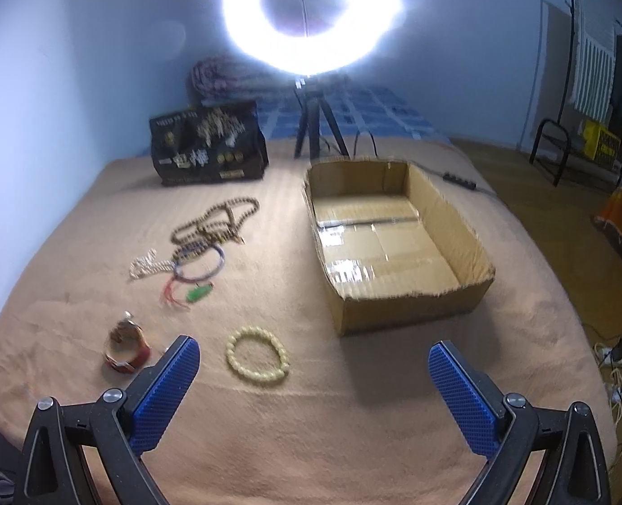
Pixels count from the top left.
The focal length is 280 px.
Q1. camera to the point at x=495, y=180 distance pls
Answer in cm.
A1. 122.8 centimeters

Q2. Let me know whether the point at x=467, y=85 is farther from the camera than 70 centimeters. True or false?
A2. true

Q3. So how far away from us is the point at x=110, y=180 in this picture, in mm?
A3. 578 millimeters

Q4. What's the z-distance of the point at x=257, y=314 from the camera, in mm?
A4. 289 millimeters

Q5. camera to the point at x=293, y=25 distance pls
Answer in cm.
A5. 35.3 centimeters

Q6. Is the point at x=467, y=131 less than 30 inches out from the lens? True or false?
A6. false

